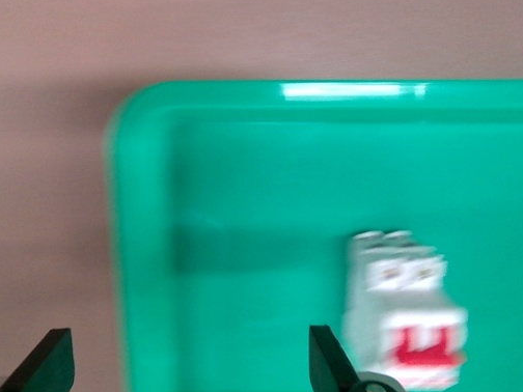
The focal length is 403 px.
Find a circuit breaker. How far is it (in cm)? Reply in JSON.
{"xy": [401, 308], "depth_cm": 20.2}
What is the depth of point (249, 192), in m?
0.25
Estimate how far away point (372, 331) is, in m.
0.23
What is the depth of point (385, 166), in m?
0.24
